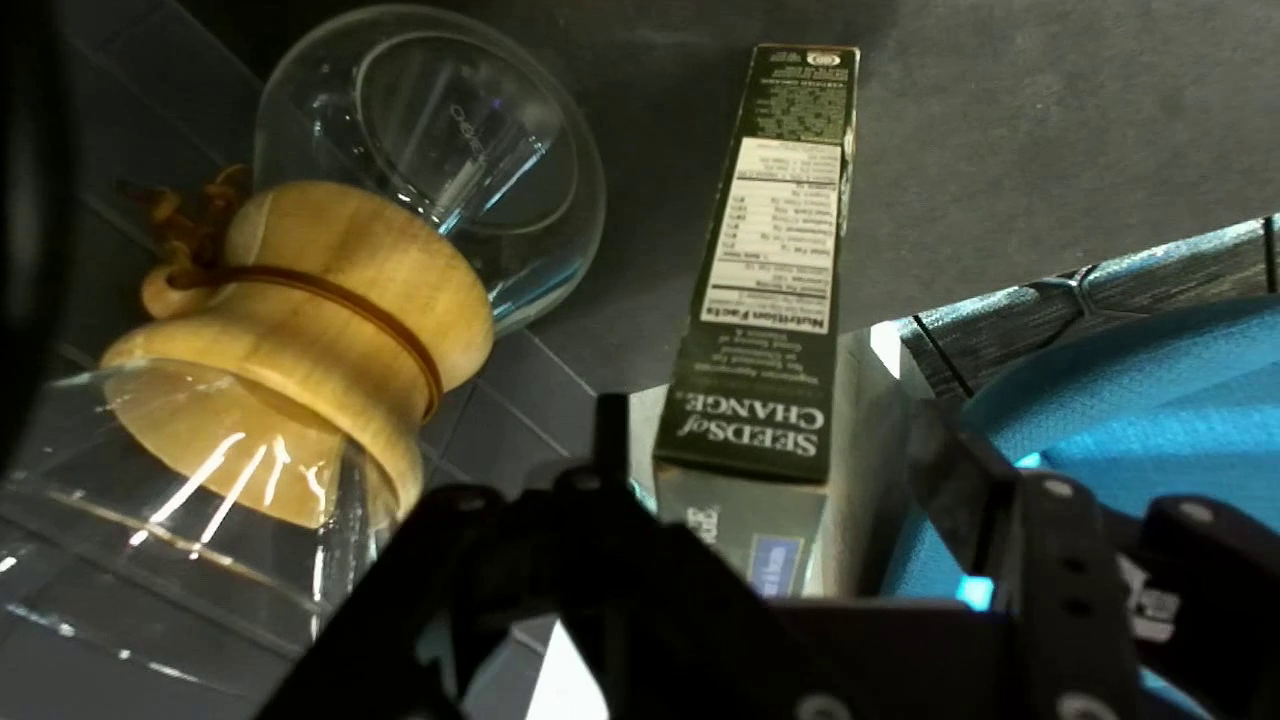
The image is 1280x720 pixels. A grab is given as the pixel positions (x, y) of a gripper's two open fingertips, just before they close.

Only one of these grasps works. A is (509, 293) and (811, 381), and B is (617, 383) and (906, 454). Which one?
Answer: B

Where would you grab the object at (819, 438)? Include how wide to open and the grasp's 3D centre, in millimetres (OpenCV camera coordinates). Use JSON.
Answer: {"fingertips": [[641, 397], [879, 447]], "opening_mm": 56, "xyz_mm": [27, 14, 173]}

